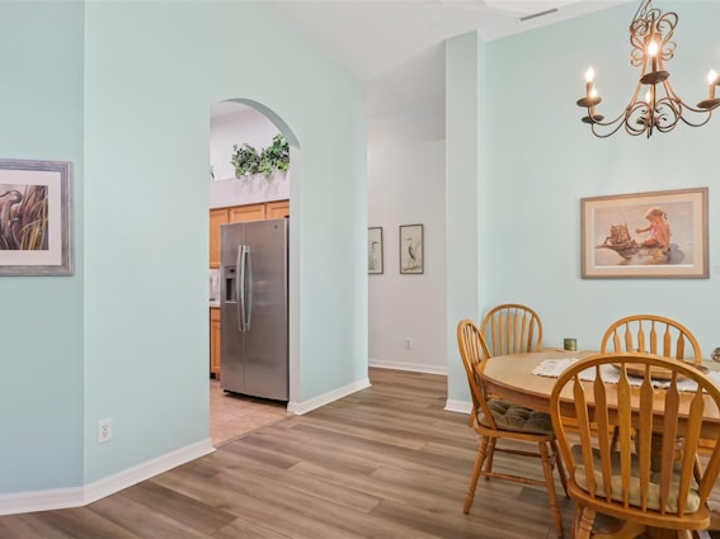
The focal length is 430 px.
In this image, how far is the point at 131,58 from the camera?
250cm

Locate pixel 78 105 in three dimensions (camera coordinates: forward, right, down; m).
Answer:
(2.29, -1.51, -0.87)

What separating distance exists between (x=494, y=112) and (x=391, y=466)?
3088mm

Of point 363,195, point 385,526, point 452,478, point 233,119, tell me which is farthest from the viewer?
point 233,119

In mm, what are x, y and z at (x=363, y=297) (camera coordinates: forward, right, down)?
(4642, 40, 300)

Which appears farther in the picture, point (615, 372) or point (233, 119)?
point (233, 119)

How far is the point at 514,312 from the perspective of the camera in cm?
380

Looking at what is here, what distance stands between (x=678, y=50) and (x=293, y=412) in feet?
13.5

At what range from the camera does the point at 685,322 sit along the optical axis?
10.6 ft

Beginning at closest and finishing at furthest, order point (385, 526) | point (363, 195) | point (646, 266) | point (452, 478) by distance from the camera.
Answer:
point (385, 526)
point (452, 478)
point (646, 266)
point (363, 195)

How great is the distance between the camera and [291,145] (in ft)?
12.4

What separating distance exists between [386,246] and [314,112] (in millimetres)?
2346

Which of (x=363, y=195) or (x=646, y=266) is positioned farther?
(x=363, y=195)

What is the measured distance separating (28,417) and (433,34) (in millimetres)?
3966

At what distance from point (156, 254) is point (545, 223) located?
3042 millimetres

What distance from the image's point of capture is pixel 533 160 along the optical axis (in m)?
3.75

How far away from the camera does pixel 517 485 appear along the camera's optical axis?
97.2 inches

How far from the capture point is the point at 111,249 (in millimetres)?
2411

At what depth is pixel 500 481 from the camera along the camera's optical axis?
2512 mm

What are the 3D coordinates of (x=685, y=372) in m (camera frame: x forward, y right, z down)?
(1.33, 0.98, 0.31)

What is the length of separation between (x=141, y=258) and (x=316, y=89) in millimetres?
2319

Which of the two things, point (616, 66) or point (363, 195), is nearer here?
point (616, 66)

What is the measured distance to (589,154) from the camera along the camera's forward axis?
353 cm
